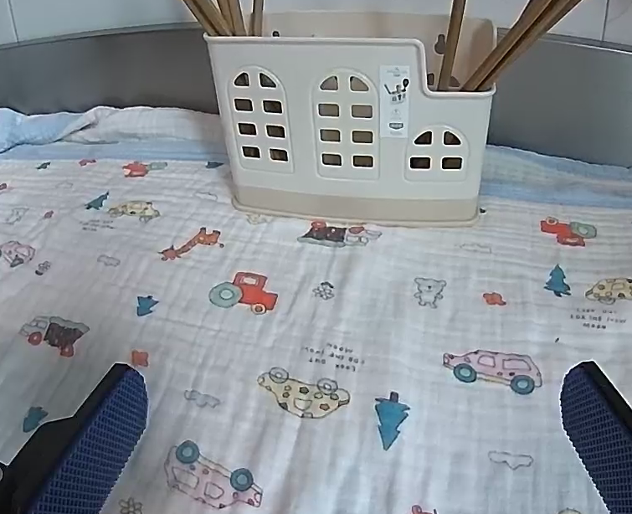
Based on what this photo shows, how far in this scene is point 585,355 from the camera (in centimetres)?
26.8

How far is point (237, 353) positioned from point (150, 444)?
7.5 centimetres

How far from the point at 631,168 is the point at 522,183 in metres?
0.130

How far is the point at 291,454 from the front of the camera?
0.789 ft

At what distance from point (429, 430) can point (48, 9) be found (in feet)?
1.912

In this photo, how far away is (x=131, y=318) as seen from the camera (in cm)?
31.9

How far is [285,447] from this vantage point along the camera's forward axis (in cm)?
24.4

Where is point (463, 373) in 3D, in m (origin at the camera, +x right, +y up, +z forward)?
(0.080, -0.065, 0.271)

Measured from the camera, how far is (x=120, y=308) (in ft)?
1.073

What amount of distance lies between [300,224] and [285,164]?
4.7 cm

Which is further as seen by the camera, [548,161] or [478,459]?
[548,161]

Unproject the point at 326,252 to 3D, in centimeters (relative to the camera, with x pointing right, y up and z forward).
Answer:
(0.7, 0.3, 35.9)

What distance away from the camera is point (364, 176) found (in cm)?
35.9

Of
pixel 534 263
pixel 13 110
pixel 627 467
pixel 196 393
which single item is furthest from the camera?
pixel 13 110

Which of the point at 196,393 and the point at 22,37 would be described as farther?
the point at 22,37

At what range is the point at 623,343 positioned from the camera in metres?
0.270

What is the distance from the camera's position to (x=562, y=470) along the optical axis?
0.217 m

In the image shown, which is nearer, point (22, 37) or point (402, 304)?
point (402, 304)

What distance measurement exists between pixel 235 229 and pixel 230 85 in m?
0.108

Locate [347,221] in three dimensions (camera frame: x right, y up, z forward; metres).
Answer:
(0.024, 0.026, 0.383)

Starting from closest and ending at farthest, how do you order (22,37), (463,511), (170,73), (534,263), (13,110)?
1. (463,511)
2. (534,263)
3. (170,73)
4. (22,37)
5. (13,110)

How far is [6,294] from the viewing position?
1.117ft

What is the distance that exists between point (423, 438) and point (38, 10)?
0.597 meters
